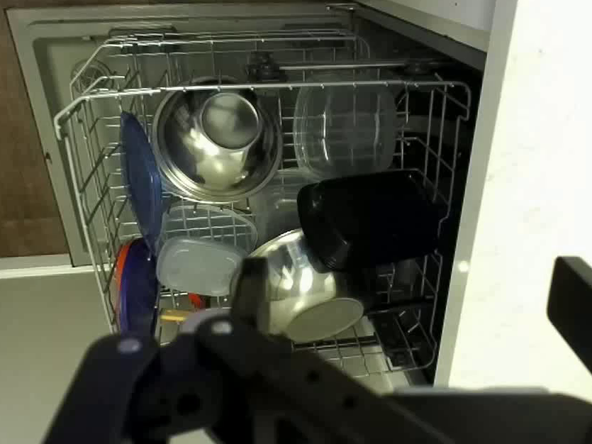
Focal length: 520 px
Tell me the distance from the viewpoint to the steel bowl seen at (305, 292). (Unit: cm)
approx. 82.3 centimetres
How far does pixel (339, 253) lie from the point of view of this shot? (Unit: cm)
approx. 71.1 centimetres
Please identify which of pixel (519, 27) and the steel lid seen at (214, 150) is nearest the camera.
pixel (519, 27)
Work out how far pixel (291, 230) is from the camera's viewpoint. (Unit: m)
approx. 0.805 metres
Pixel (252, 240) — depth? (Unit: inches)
approx. 33.5 inches
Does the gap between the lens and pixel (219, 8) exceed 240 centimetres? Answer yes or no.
no
